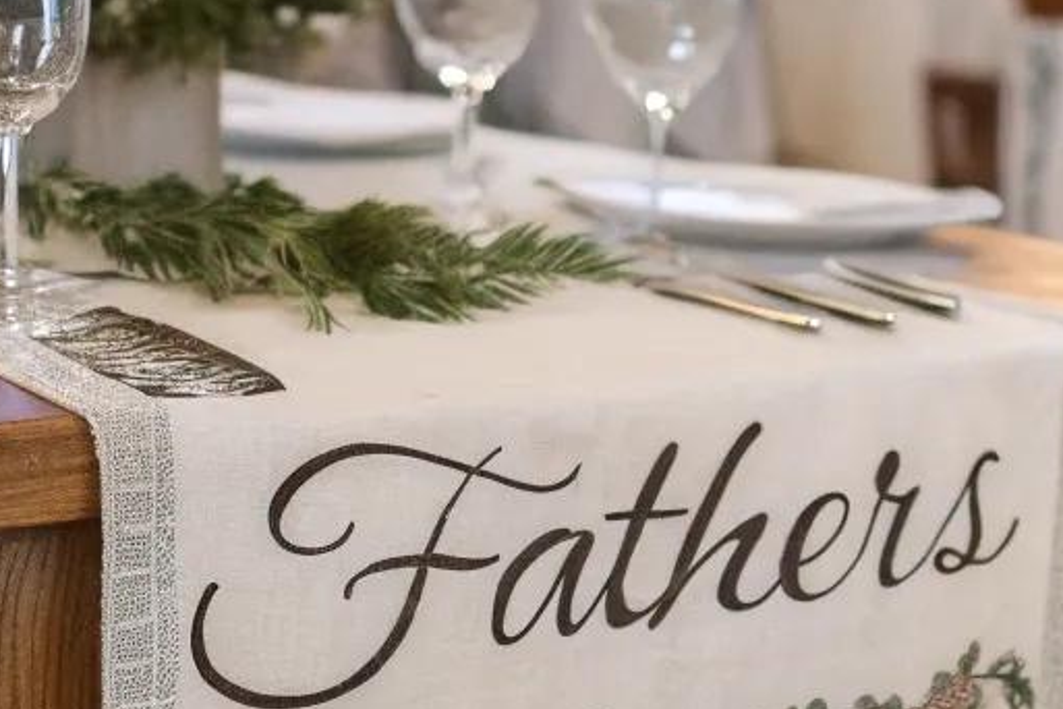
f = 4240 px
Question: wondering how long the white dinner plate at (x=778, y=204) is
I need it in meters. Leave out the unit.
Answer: 0.26

